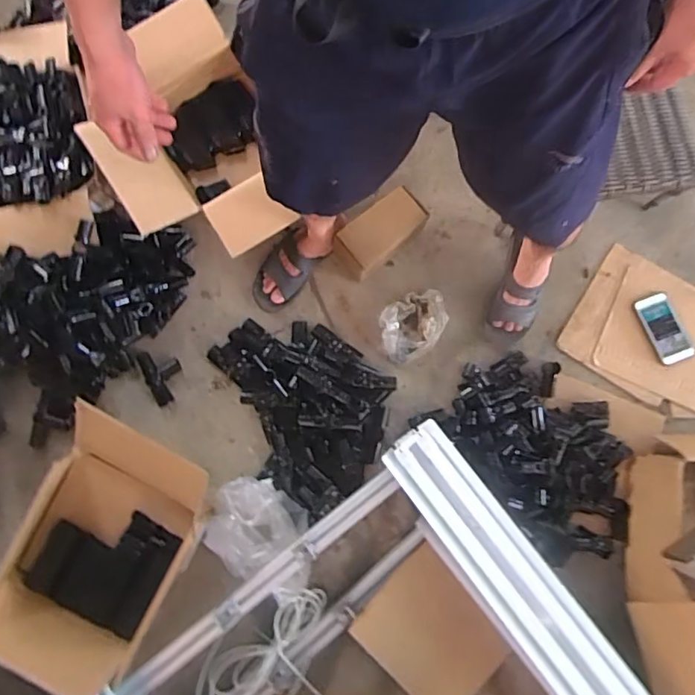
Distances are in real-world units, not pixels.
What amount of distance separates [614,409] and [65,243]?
1.26 m

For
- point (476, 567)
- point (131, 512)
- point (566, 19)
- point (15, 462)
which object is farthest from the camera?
point (15, 462)

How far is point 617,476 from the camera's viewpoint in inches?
48.36

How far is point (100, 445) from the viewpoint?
1.16m

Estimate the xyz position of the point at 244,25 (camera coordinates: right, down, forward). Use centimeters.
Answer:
(-10.9, -33.9, 55.2)

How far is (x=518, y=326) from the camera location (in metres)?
1.26

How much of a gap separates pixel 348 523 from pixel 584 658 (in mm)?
499

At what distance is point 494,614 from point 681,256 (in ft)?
2.93

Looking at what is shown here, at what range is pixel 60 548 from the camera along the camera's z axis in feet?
4.08

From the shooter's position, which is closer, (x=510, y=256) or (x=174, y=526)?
(x=174, y=526)

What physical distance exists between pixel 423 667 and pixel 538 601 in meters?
0.31

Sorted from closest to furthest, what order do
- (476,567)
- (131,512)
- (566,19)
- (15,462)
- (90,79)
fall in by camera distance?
(566,19) < (90,79) < (476,567) < (131,512) < (15,462)

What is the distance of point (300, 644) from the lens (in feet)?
4.01

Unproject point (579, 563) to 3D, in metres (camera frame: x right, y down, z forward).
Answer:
(0.500, 0.462, 1.232)

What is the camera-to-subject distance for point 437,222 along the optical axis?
1.30m

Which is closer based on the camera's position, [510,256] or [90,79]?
[90,79]

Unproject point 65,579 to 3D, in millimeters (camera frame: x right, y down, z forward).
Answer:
(-600, 491, 1187)

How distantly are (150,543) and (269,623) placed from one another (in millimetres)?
319

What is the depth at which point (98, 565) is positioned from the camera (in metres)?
1.17

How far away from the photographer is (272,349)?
1238mm

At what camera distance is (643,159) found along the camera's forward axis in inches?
43.08

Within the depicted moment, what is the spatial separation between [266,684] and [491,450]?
0.69 metres

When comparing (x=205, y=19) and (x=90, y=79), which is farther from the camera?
(x=205, y=19)
